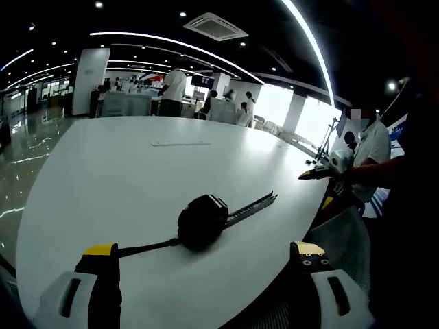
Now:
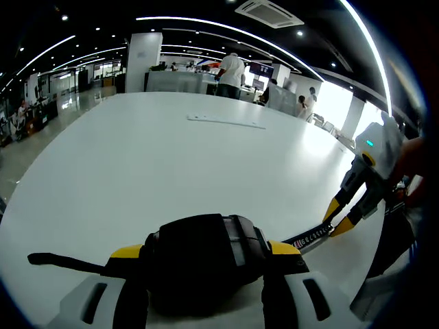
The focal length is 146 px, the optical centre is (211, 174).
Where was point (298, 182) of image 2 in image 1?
[243, 180]
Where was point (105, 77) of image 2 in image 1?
[52, 97]
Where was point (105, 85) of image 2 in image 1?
[52, 105]
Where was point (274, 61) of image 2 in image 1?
[215, 70]
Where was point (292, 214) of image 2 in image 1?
[242, 198]
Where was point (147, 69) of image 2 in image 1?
[93, 88]
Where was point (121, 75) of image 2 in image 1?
[69, 94]
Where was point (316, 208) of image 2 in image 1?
[258, 193]
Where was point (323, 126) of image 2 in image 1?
[264, 125]
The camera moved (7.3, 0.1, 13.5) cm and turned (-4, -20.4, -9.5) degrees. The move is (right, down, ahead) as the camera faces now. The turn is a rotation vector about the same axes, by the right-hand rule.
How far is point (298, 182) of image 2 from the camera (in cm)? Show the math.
In image 1: (243, 180)
Lens distortion: too large to triangulate
Estimated depth ≈ 27.8 cm
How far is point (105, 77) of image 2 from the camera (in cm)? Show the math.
In image 1: (52, 97)
Lens distortion: too large to triangulate
Estimated depth ≈ 366.7 cm
